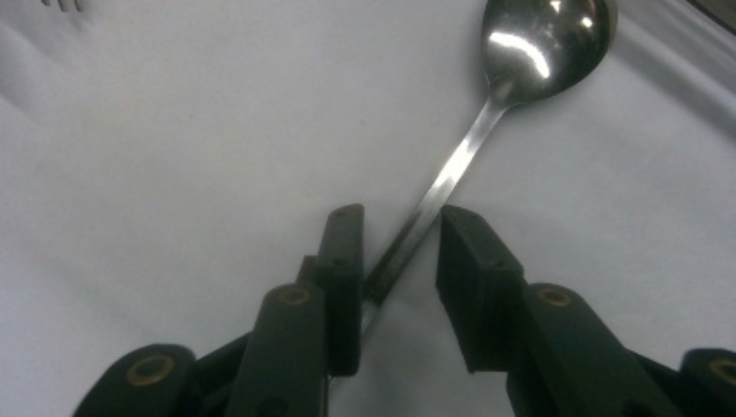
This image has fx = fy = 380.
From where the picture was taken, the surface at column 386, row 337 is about 11.1 centimeters away.
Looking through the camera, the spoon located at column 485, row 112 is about 11.3 centimeters away.
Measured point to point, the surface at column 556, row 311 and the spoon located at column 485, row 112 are 6.8 centimeters apart.
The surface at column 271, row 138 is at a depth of 11.4 centimeters.
